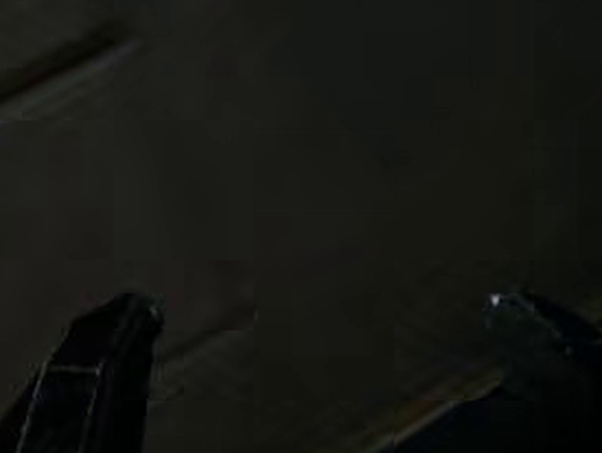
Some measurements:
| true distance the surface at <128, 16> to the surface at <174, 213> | 14.5 cm |
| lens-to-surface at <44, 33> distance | 43.1 cm |
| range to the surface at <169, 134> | 50.7 cm |
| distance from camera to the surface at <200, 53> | 47.8 cm |
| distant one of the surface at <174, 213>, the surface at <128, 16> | The surface at <174, 213> |
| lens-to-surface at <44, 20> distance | 42.6 cm |
